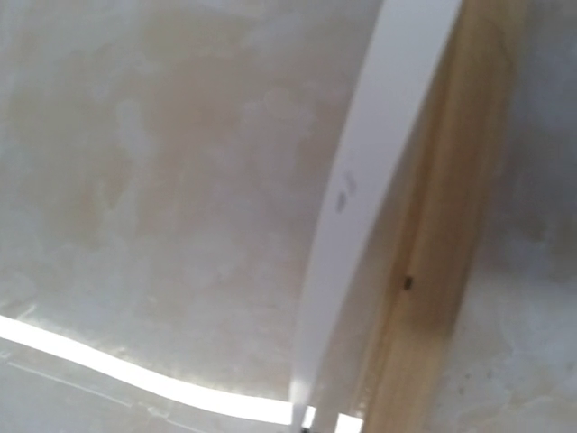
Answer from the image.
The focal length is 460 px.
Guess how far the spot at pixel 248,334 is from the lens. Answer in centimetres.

about 17 centimetres

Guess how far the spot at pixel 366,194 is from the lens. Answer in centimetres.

about 16 centimetres

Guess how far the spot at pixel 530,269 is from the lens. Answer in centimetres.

about 15 centimetres

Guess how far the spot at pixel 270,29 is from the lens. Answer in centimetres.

about 16 centimetres

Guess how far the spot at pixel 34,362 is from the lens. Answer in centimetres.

about 18 centimetres

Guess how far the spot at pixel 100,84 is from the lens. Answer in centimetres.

about 17 centimetres

